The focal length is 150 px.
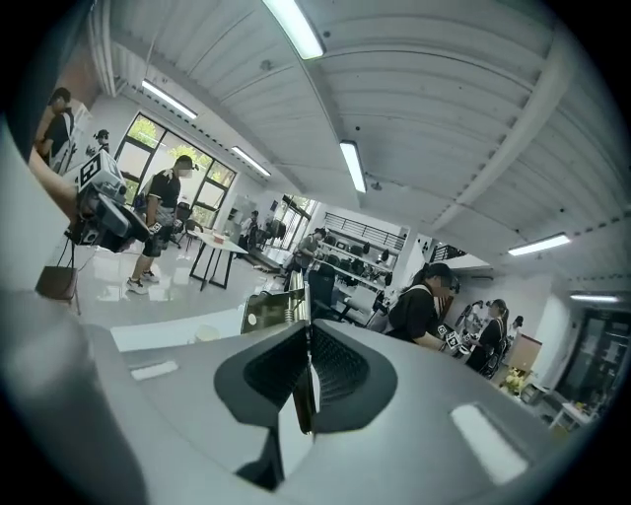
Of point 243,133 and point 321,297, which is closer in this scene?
point 321,297

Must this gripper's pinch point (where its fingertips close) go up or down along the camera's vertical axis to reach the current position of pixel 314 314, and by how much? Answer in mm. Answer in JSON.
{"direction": "down", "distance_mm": 670}

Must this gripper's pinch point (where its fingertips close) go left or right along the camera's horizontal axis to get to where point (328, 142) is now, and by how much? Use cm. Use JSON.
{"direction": "right", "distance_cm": 27.5}

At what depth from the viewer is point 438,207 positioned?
89.79 inches

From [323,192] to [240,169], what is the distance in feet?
9.33

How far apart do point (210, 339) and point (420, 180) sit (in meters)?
2.89

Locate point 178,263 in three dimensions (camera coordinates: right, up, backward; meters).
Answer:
(-2.510, -0.300, -2.272)

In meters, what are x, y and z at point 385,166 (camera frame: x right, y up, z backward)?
(1.161, 1.300, -2.066)

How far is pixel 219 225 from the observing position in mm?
4404

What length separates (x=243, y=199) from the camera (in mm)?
4571

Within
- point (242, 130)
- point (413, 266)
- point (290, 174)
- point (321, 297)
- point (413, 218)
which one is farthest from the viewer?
point (413, 266)

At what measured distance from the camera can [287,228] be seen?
519.4 cm

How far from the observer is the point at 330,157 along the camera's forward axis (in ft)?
8.08

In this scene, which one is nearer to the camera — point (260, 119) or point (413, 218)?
point (260, 119)

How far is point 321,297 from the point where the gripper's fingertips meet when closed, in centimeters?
190.0

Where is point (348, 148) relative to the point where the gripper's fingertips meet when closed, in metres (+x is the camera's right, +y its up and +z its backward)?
(0.442, 1.236, -1.453)

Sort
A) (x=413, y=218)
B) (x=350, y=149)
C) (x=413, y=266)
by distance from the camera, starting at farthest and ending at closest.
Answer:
(x=413, y=266) → (x=413, y=218) → (x=350, y=149)

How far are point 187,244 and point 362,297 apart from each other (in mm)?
4414

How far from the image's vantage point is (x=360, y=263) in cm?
329.8

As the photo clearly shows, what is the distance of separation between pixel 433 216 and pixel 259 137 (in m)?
3.98

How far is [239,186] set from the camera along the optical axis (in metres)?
4.44

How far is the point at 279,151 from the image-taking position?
2.91 metres

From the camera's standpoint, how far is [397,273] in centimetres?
309.3

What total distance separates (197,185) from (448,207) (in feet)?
20.65

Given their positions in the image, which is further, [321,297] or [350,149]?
[321,297]

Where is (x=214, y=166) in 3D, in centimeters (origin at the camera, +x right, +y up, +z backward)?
(-306.2, 257.6, -387.5)

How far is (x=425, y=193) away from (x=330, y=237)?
2.21 metres
